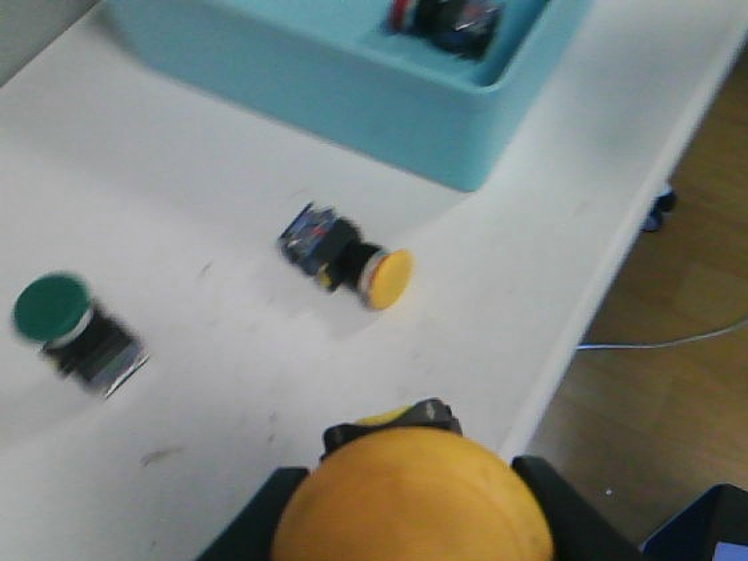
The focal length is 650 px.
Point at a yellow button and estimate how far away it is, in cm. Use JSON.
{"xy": [392, 272], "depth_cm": 38.8}
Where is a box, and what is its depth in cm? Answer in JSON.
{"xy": [322, 65], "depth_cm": 40.5}
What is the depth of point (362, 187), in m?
0.443
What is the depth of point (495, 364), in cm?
38.2
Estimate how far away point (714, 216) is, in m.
1.387
